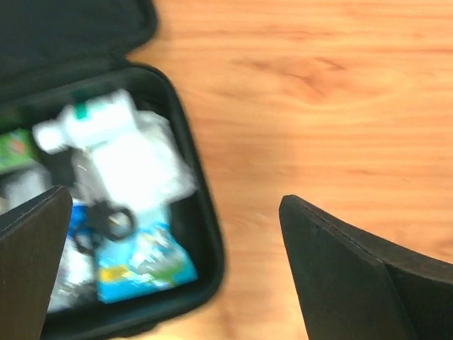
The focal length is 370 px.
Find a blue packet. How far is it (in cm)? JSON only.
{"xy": [145, 262], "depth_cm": 35.4}
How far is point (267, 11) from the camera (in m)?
0.433
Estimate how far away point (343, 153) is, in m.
0.403
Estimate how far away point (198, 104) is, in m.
0.416
